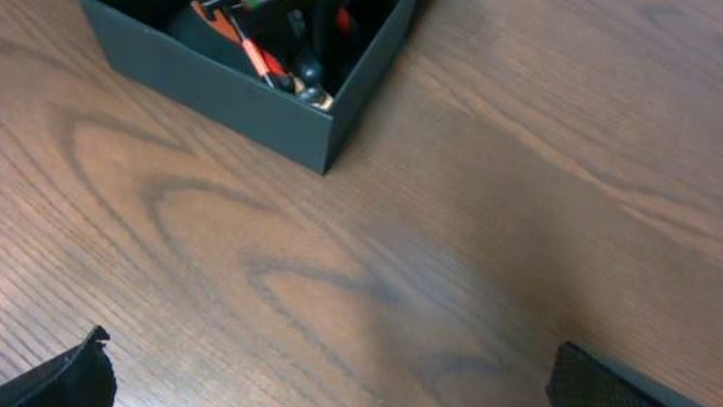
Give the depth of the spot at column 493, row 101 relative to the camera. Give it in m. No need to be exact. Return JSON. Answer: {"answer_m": 0.43}
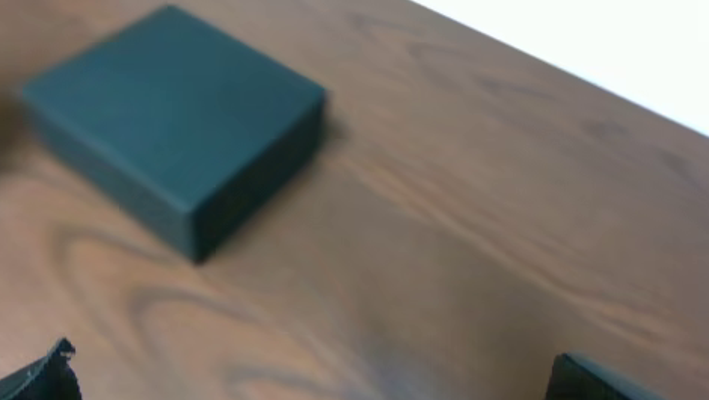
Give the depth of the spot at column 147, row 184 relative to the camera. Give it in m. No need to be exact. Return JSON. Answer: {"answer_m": 0.35}
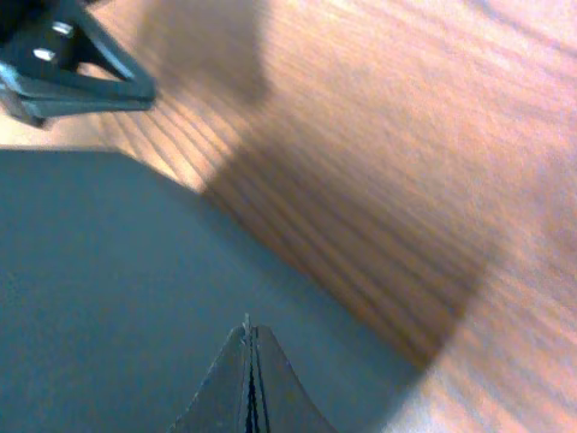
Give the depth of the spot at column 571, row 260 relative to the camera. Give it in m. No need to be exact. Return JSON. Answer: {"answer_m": 0.21}
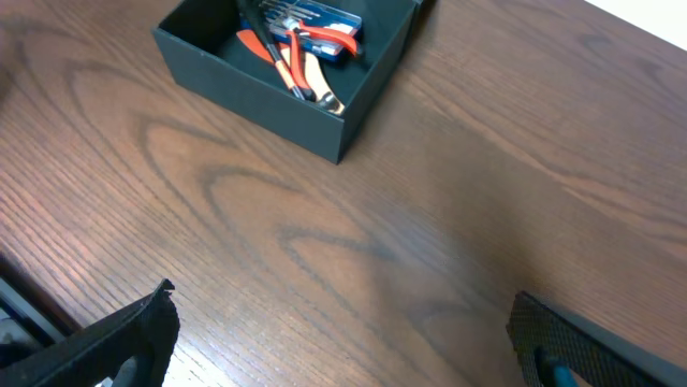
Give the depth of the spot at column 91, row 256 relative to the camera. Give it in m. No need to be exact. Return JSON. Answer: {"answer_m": 0.30}
